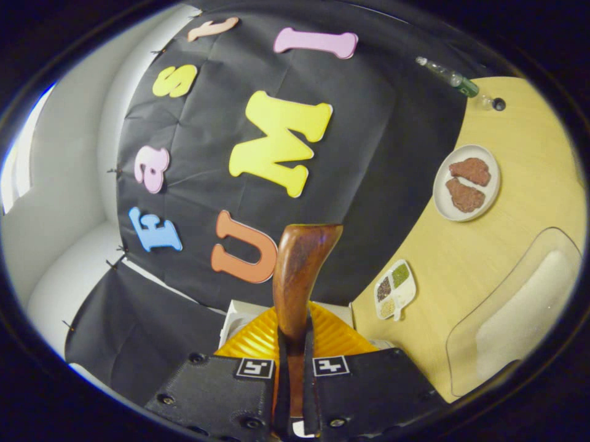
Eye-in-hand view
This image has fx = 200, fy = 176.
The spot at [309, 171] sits 608 millimeters from the camera.
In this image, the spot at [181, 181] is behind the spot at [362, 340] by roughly 615 millimeters.
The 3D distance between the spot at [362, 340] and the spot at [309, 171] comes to 581 millimeters.
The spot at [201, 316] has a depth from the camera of 801 millimeters.
